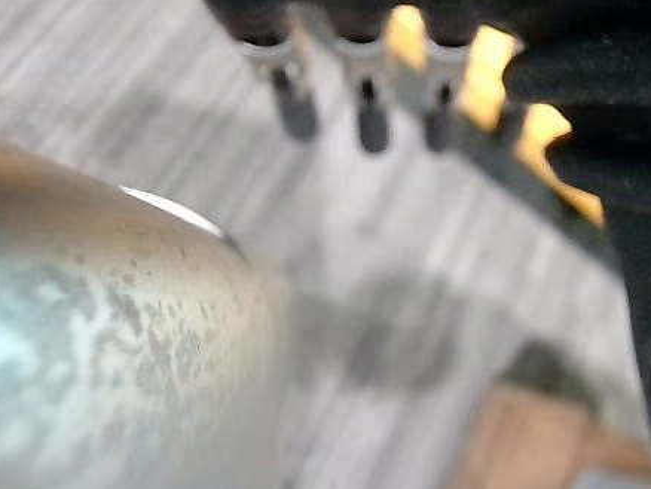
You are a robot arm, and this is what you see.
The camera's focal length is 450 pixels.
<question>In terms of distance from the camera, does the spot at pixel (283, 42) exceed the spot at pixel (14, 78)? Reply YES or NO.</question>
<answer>NO</answer>
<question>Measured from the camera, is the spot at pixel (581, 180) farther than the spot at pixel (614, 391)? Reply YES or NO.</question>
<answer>NO</answer>
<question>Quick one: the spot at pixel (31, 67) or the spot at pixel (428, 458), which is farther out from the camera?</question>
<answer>the spot at pixel (428, 458)</answer>
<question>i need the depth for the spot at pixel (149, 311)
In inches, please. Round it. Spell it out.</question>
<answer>four inches</answer>
